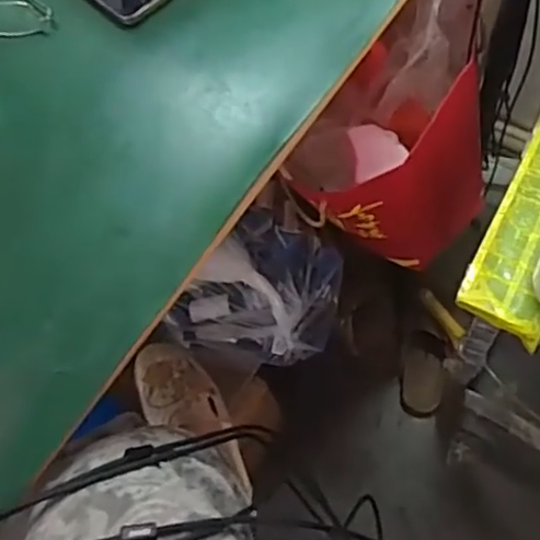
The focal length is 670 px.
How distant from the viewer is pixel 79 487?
42.9 cm

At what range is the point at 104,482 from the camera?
1.413 ft

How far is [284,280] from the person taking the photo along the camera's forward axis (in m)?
0.791

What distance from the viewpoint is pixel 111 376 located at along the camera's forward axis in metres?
0.437

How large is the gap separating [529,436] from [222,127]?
707 millimetres

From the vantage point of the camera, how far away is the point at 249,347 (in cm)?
84.6

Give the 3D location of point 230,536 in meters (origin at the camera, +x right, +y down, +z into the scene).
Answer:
(-0.022, 0.156, 0.434)

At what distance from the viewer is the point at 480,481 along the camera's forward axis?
107.5 cm

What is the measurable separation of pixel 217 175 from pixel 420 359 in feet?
2.394

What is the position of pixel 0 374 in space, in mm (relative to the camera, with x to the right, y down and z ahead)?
(-169, 62, 448)

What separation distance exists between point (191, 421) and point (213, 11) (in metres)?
0.468

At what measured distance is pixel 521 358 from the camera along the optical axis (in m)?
1.098

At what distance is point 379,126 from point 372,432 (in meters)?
0.593

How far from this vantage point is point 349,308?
1.148 m

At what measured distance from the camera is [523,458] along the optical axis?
106.7 cm

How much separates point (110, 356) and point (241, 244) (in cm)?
35.7

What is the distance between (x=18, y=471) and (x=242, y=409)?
1.523ft

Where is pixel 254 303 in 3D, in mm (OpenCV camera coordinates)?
(-16, 34, 802)
